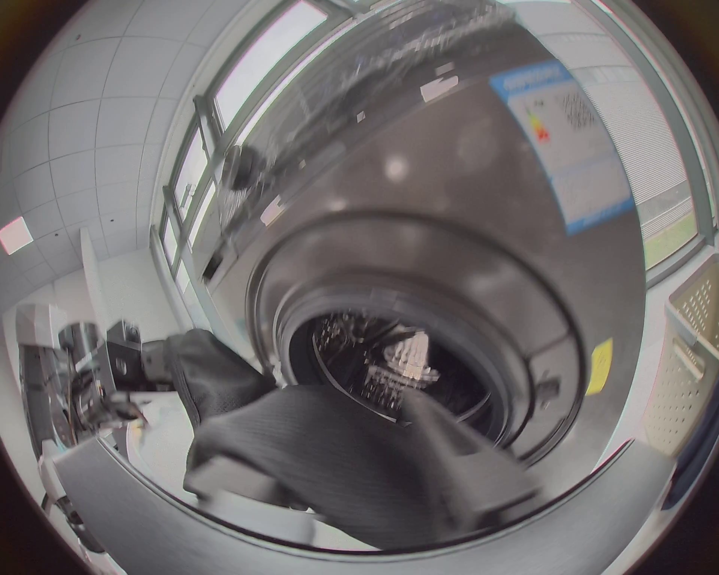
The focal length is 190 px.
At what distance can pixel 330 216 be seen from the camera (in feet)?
0.51

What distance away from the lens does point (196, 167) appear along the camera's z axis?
132.3cm

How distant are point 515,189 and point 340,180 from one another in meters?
0.12

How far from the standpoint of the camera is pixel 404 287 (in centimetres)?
15.4

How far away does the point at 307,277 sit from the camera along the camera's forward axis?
8.04 inches

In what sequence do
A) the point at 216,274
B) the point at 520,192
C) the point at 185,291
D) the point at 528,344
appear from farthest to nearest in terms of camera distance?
the point at 185,291
the point at 216,274
the point at 528,344
the point at 520,192

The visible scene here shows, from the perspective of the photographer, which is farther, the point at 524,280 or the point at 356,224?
the point at 356,224

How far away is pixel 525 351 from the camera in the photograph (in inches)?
4.81

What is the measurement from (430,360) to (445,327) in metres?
0.42

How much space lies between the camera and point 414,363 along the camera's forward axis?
52.2 cm

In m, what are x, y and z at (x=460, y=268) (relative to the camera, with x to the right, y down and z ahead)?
(0.071, -0.013, 0.128)

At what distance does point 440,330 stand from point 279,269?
183 mm

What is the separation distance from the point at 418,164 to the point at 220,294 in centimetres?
36.8

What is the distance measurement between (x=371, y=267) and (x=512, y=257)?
10.6cm

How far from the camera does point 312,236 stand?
0.18 metres

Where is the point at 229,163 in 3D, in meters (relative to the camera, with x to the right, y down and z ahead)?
(-0.147, -0.139, 0.171)

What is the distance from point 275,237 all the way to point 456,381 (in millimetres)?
443

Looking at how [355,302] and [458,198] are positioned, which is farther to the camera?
[355,302]

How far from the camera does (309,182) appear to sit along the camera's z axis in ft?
0.49

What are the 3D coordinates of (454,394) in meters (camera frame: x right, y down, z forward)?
(0.200, 0.229, 0.354)

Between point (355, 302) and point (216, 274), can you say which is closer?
point (355, 302)

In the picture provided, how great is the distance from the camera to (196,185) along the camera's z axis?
1.48m

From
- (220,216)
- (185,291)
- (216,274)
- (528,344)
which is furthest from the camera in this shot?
(185,291)
